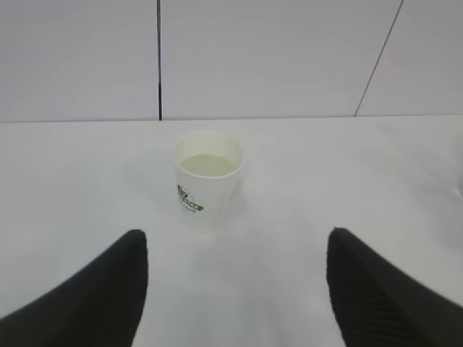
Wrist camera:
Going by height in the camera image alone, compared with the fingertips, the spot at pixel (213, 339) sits lower.
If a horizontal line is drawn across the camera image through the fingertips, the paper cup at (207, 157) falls above it.
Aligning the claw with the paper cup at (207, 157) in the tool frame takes 3cm to the left and 7cm down.
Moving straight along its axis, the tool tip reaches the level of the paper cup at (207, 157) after 29cm.
